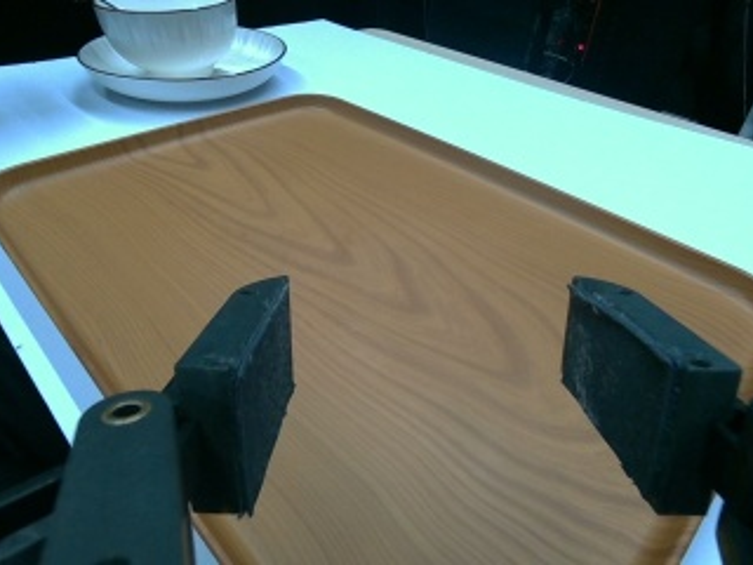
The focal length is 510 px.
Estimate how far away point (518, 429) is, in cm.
19.1
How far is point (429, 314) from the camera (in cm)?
23.9
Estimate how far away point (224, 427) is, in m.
0.07
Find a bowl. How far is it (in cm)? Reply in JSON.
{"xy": [168, 36], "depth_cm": 40.8}
